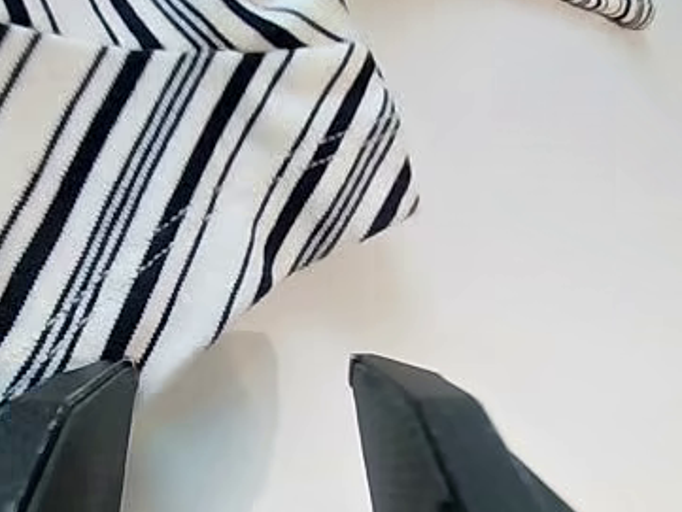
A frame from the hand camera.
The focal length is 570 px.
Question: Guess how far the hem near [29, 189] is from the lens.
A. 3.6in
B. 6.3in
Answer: A

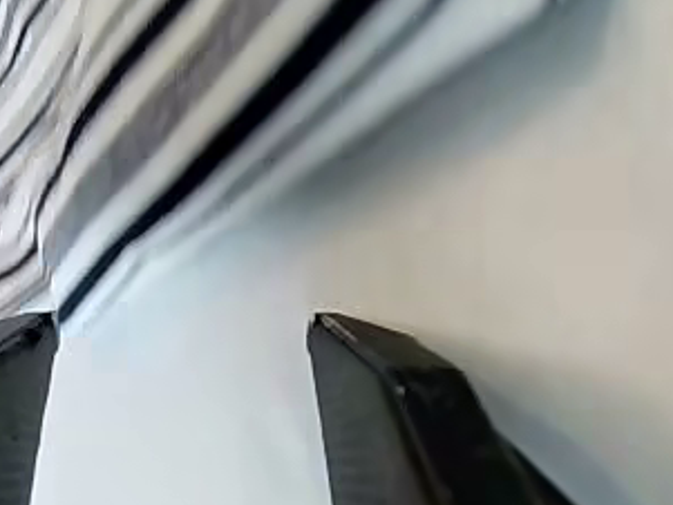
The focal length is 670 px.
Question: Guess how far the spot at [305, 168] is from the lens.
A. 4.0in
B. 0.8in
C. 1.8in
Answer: A

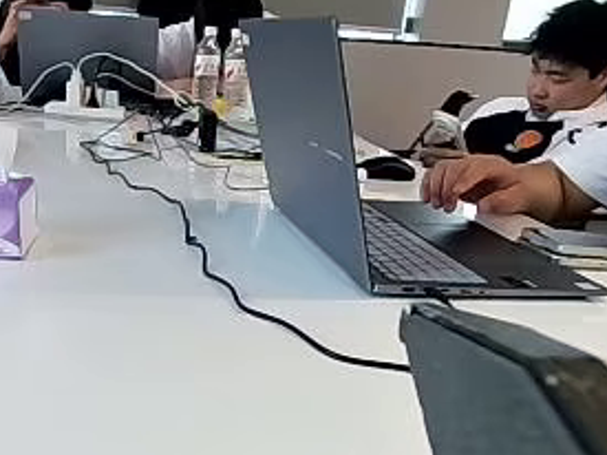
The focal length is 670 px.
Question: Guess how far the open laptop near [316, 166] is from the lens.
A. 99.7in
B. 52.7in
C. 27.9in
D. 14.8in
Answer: C

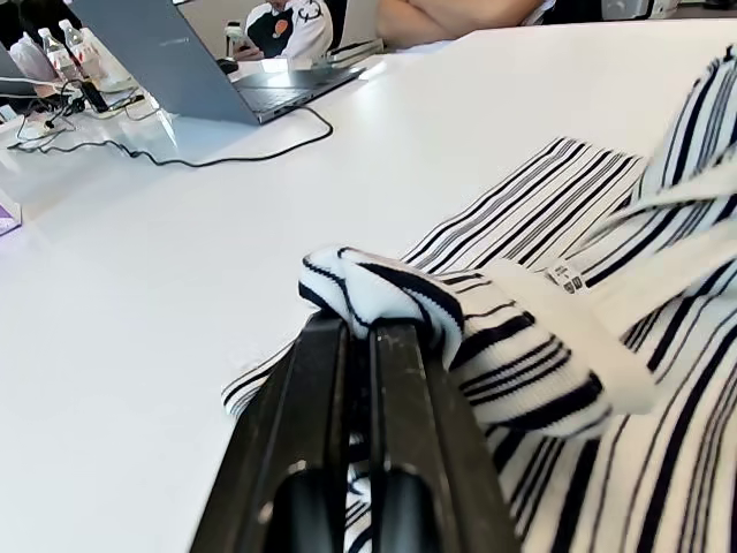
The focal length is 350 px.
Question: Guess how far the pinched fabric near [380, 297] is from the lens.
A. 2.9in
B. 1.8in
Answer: A

